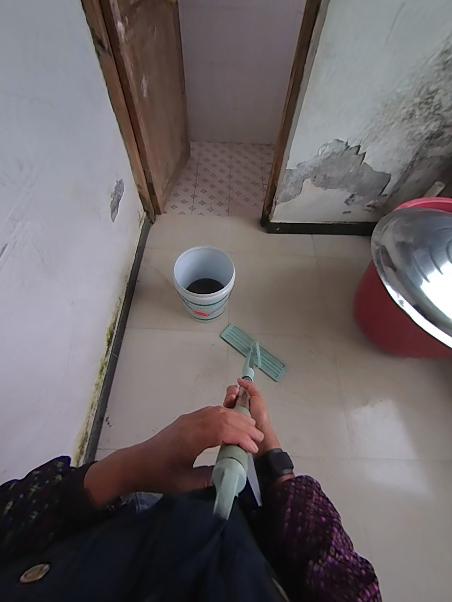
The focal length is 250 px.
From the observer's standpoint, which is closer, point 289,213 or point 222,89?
point 289,213

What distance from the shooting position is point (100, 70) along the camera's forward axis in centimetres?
98.6

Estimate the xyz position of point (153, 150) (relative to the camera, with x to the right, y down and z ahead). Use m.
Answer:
(-0.440, -0.916, 1.500)

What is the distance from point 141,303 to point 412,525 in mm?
1683

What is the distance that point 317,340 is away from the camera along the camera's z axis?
55.92 inches

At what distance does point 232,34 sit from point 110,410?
102.67 inches

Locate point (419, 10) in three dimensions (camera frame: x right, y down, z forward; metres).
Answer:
(0.665, -0.999, 0.848)

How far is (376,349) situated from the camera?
1407 mm

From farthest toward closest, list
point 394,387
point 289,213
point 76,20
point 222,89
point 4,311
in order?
point 222,89 → point 289,213 → point 394,387 → point 76,20 → point 4,311

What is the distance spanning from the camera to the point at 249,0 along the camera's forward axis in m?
1.666

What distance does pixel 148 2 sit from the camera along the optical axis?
1.122m

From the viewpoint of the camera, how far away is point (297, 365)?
4.228 ft

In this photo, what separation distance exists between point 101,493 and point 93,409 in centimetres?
99.9

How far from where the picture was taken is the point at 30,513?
241 mm

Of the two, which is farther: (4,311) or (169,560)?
(4,311)

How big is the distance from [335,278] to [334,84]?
0.973m

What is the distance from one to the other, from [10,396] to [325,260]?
1691 millimetres

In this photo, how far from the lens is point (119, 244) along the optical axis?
4.275ft

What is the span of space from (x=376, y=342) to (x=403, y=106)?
3.758ft

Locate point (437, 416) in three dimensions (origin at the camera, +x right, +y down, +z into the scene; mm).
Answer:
(1084, 592, 1269)

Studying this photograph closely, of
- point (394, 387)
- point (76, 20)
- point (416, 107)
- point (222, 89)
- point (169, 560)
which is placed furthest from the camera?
point (222, 89)

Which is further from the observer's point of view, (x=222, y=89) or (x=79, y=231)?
(x=222, y=89)

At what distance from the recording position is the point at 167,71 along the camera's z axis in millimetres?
1470
